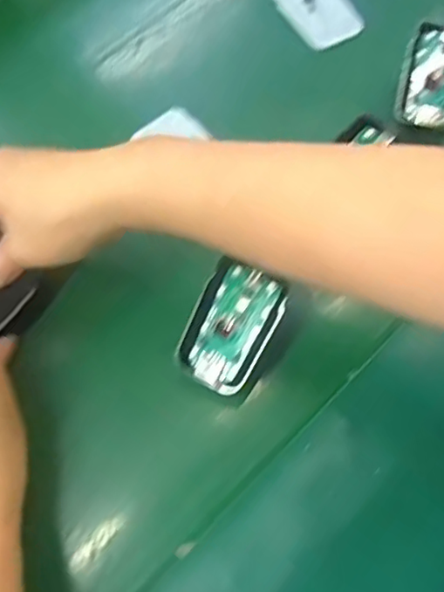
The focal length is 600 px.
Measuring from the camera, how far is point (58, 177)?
277 millimetres

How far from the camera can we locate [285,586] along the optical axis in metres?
0.299

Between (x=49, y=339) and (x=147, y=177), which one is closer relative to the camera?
(x=147, y=177)

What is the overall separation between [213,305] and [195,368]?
37mm

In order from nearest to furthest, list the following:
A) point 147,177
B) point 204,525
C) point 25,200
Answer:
point 147,177
point 25,200
point 204,525

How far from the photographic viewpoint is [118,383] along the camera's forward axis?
1.180 feet

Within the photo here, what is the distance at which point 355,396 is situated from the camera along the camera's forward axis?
0.336 metres

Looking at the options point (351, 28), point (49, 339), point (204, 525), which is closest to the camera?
point (204, 525)

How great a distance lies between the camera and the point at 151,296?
380mm

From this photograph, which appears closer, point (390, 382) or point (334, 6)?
point (390, 382)

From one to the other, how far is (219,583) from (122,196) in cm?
19.7

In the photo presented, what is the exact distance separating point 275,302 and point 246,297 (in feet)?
0.055

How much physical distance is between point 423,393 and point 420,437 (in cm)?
2.5

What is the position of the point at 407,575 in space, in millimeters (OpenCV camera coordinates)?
(97, 147, 300)

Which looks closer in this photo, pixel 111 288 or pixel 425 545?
pixel 425 545

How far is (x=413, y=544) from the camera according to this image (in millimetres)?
307

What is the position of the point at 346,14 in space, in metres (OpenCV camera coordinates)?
(0.092, -0.206, 0.454)

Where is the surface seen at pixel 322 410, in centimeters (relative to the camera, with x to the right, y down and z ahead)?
(5.8, 6.6, 33.7)

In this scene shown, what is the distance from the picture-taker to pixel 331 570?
0.996 ft

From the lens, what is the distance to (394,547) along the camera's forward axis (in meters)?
0.307

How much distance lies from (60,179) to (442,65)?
26.5 centimetres

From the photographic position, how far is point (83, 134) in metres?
0.676

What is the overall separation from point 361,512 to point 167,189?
0.198 meters
